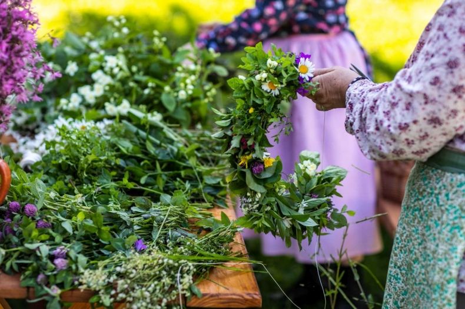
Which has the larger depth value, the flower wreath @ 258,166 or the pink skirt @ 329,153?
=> The pink skirt.
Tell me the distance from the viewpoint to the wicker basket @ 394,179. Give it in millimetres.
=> Approximately 2747 millimetres.
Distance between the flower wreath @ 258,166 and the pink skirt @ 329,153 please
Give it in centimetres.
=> Approximately 83.0 centimetres.
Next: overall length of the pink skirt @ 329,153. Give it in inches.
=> Approximately 24.9 inches.
